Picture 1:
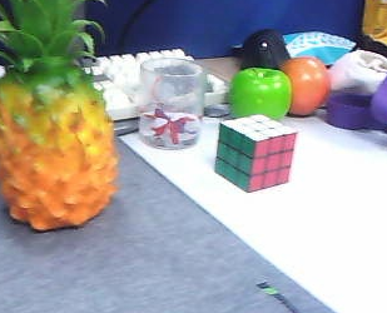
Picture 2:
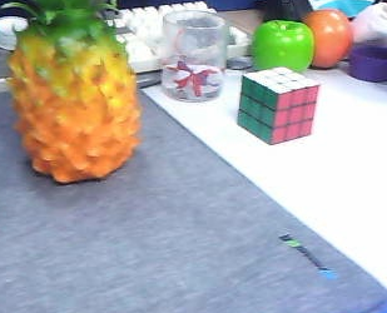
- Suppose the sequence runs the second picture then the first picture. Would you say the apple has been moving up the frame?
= no
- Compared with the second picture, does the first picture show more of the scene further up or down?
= up
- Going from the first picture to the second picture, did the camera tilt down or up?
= down
